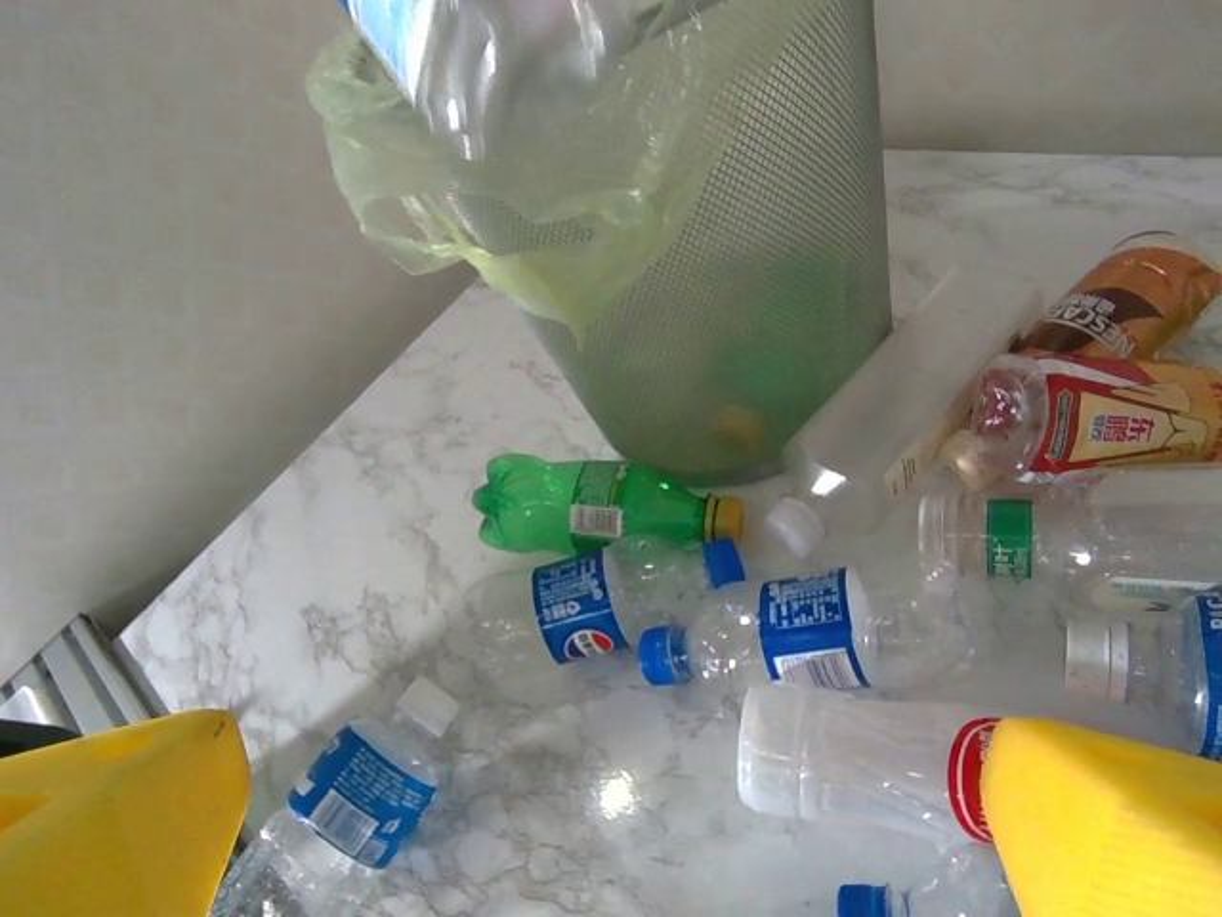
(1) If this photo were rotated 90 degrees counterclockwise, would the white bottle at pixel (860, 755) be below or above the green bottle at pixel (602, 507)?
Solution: above
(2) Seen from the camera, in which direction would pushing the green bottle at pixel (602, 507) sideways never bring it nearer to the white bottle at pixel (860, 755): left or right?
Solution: left
